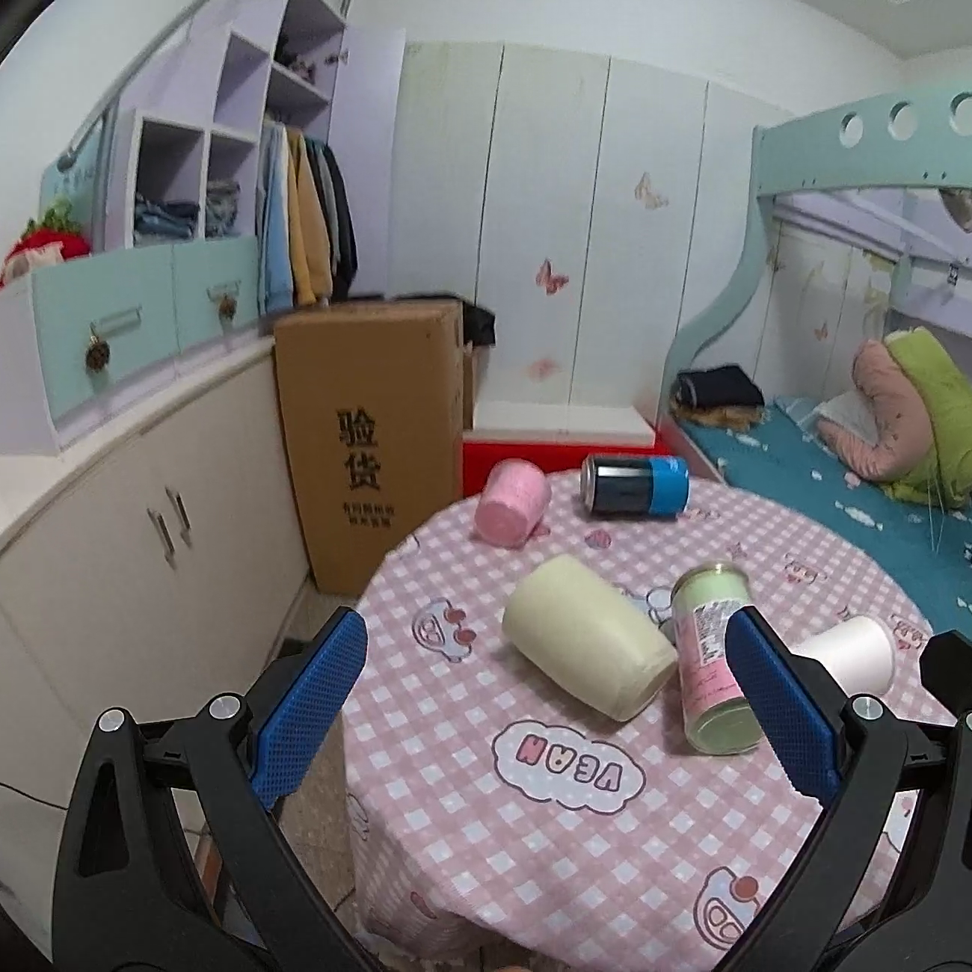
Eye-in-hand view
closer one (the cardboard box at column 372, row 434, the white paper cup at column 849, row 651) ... The white paper cup.
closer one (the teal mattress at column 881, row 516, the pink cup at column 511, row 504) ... The pink cup.
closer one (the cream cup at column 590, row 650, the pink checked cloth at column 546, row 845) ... The pink checked cloth.
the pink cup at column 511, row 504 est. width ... 6.4 cm.
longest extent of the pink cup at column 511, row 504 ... 9.3 cm.
